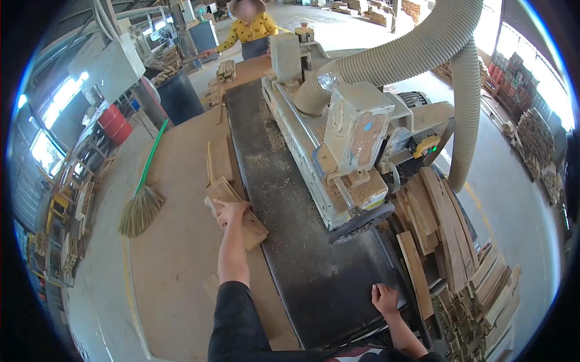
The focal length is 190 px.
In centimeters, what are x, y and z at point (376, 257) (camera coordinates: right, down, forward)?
(29.2, 29.2, 57.9)

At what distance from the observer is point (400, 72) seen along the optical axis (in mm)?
394

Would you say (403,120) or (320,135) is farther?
(320,135)

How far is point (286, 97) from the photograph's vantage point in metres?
0.776

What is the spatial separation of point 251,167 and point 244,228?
299 mm

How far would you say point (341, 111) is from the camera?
0.397 meters

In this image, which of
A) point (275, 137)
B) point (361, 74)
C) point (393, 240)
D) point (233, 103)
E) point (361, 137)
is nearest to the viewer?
point (361, 137)

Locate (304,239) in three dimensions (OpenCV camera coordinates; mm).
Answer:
(35, 231, 647)

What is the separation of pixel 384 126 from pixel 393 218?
391mm

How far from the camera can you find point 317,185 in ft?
1.946

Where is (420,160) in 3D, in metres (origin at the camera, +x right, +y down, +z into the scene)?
(0.628, -0.078, 0.782)

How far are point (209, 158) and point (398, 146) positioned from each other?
891mm

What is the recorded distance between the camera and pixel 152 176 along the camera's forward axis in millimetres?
892

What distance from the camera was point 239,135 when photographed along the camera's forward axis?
0.967 m

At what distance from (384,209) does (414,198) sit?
0.268m

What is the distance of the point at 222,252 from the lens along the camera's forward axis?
395 mm

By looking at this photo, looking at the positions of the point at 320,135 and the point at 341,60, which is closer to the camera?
the point at 341,60

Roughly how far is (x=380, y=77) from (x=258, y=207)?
638mm

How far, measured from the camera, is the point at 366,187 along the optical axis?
54.9 cm

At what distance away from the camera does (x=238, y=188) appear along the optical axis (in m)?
0.803

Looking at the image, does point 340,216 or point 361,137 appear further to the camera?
point 340,216

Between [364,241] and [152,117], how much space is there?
5.921 feet

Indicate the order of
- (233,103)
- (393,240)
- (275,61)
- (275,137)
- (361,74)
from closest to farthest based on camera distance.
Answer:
(361,74), (393,240), (275,61), (275,137), (233,103)
